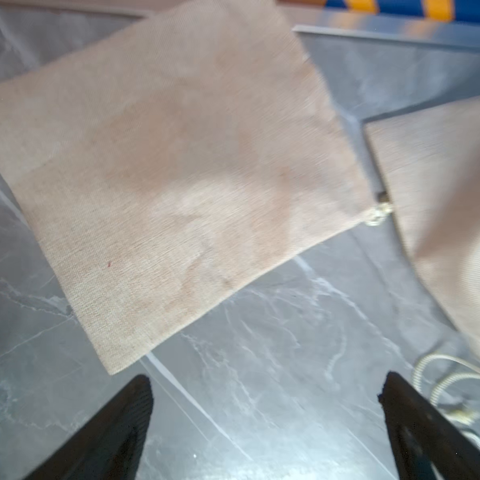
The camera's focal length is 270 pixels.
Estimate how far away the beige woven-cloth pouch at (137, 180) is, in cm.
20.1
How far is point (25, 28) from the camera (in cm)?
20.3
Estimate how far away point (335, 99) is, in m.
0.234
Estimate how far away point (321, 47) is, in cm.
23.6
